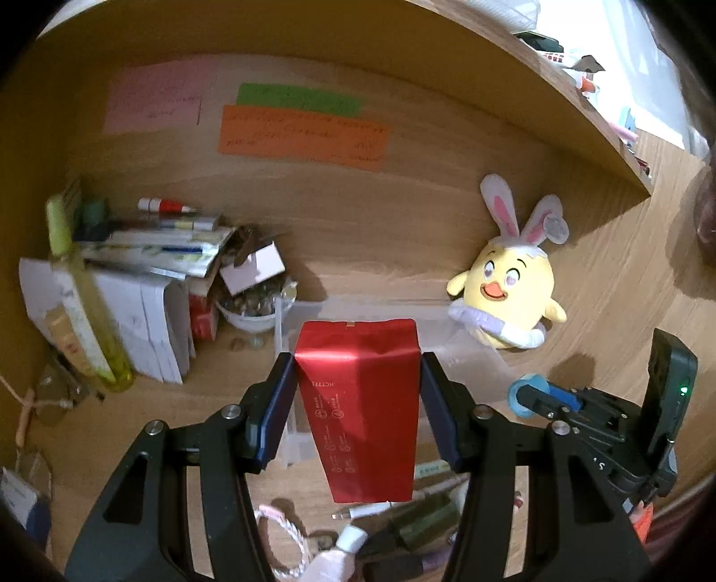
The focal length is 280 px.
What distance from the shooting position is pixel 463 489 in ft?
0.60

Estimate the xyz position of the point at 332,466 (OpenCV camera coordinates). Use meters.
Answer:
(-0.015, 0.102, 0.134)

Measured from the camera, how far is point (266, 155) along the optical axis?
29.4 cm

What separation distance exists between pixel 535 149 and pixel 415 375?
47.2 centimetres

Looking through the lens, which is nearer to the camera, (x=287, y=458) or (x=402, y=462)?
(x=402, y=462)

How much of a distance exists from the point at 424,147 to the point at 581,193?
0.924ft

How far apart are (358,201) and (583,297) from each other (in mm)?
388

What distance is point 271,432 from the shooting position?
0.07 metres

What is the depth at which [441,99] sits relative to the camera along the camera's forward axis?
294 mm

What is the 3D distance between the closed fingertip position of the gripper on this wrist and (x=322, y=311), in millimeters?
186

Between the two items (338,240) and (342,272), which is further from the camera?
(342,272)

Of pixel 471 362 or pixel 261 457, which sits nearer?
pixel 261 457

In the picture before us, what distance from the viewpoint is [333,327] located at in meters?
0.13

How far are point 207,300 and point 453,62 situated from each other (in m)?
0.36

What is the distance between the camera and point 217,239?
0.827 ft

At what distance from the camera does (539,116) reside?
0.22 meters

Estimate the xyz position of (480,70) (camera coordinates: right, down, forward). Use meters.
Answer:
(0.112, -0.199, 0.171)

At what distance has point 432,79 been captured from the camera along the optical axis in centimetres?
23.7

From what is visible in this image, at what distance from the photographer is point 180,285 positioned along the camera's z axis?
22.7 centimetres

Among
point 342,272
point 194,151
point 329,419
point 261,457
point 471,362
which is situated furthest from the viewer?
point 342,272

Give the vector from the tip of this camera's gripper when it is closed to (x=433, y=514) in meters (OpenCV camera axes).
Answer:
(0.062, 0.148, 0.031)

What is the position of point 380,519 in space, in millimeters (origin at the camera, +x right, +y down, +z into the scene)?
(21, 211, 186)

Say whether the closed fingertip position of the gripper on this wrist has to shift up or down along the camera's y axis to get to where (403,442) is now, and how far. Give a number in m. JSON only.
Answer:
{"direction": "down", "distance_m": 0.043}

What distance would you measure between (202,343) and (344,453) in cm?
26.2

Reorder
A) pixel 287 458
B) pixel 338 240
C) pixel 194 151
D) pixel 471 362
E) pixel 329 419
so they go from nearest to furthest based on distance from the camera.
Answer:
pixel 329 419
pixel 287 458
pixel 194 151
pixel 471 362
pixel 338 240

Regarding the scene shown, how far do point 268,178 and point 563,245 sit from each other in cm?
47.1

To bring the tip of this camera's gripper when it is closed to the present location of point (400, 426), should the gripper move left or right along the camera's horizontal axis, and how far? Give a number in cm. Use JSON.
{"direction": "right", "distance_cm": 2.1}
